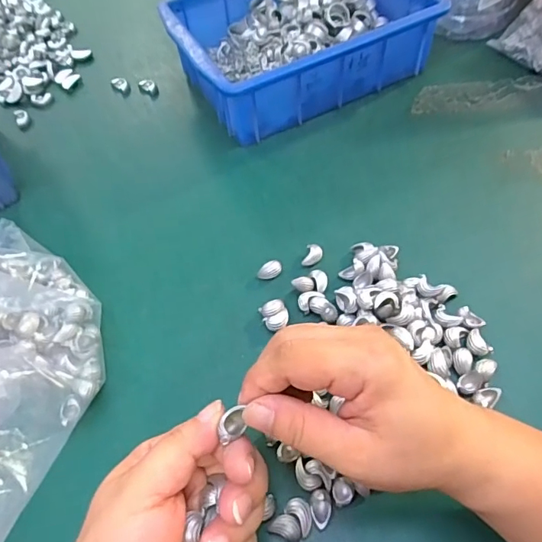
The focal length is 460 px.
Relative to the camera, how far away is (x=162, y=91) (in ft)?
1.672

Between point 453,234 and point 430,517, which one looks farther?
point 453,234

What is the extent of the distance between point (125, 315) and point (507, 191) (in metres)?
0.333

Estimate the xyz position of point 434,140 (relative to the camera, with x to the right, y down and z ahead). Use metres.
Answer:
(0.154, -0.123, 0.434)

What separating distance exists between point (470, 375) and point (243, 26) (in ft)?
1.353

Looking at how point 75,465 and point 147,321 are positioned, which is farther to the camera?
point 147,321

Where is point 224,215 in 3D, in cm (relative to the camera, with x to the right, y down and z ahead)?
(-4.1, -4.9, 40.9)

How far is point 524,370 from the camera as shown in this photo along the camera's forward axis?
0.316 meters

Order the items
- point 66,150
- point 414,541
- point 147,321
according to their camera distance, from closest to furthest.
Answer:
point 414,541, point 147,321, point 66,150

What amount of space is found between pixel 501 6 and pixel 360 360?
49.5cm

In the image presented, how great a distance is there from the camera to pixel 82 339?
0.334 m

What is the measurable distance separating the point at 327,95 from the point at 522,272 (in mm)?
239

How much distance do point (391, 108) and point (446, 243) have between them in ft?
0.553

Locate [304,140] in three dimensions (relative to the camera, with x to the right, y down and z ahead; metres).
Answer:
(0.032, -0.127, 0.451)

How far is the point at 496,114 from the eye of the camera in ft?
1.461

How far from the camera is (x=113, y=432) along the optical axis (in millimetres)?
314

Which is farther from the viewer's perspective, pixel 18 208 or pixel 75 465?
pixel 18 208

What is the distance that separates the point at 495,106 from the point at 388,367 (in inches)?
14.39

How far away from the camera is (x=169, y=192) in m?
0.431

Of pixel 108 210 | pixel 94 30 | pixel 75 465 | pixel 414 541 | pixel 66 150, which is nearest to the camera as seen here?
pixel 414 541

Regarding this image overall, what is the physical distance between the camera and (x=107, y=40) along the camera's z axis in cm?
56.6

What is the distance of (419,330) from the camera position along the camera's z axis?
0.308 m

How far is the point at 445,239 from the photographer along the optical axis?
14.84 inches
